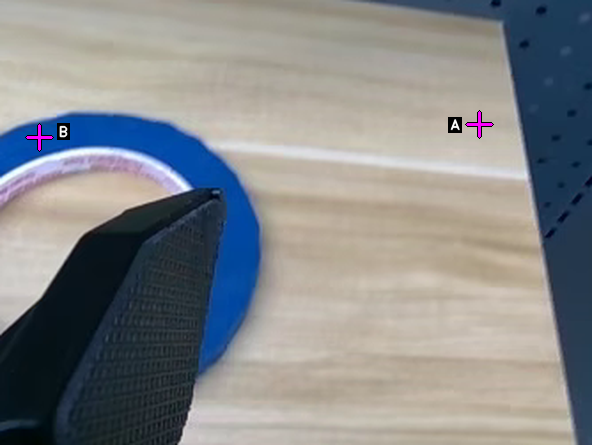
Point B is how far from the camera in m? 0.271 meters.
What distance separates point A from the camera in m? 0.308 meters.
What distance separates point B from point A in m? 0.181 meters.
